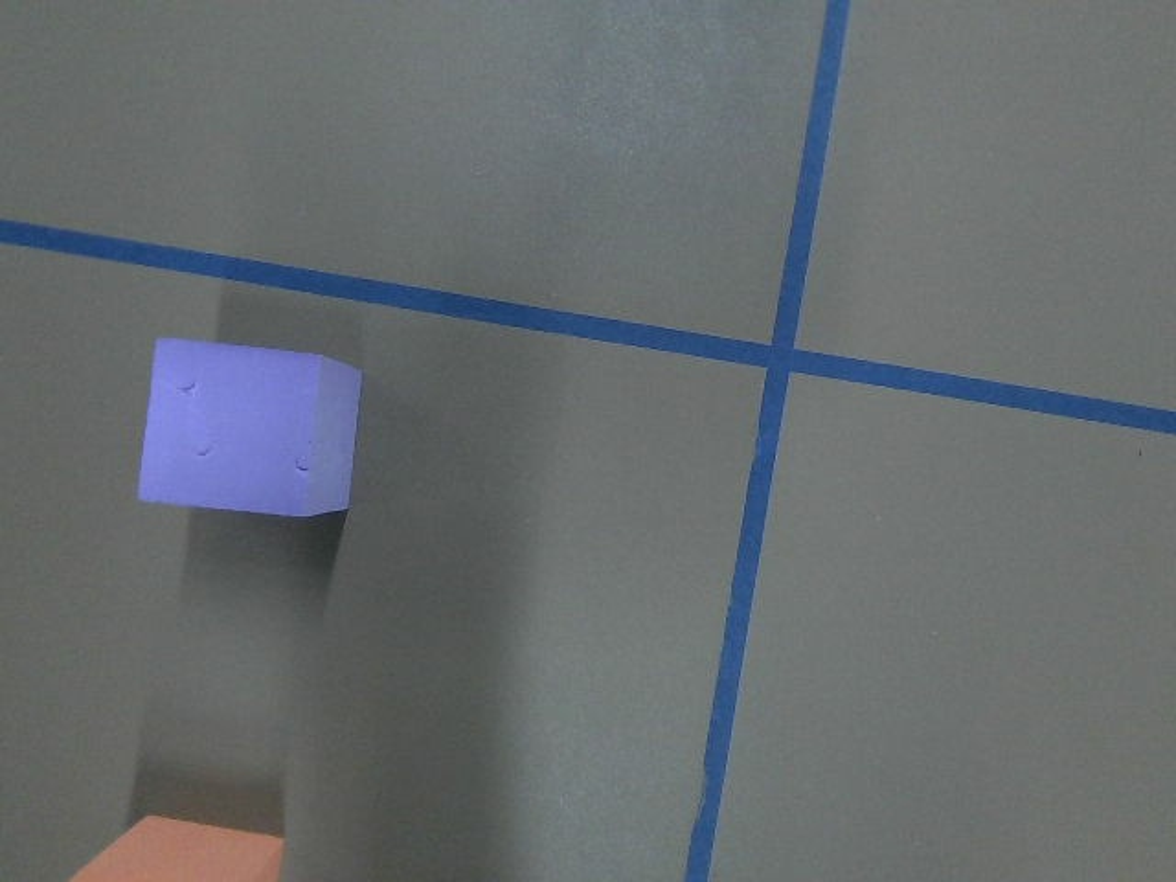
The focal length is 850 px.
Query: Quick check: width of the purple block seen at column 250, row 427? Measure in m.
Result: 0.078 meters.
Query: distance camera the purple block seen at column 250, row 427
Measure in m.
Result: 0.309 meters.
